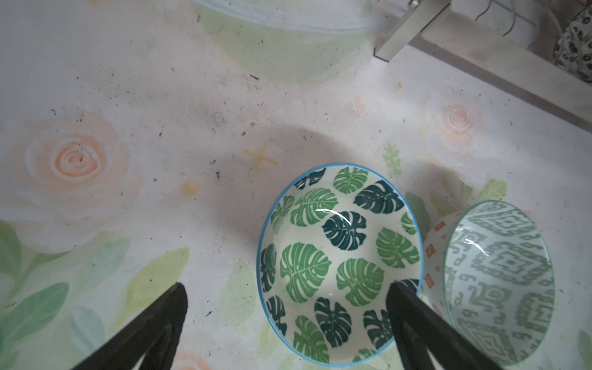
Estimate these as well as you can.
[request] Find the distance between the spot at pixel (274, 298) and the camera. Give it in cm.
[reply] About 13.5 cm.
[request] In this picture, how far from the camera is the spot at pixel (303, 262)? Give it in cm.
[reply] The camera is 17.9 cm from the spot at pixel (303, 262).
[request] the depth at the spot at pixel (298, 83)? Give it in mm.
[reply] I'd say 207 mm.
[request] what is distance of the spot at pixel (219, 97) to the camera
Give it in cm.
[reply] About 18.7 cm from the camera.
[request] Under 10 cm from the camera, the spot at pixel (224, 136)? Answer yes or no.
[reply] no
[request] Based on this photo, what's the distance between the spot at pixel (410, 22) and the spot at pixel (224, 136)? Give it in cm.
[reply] It comes to 19.5 cm.
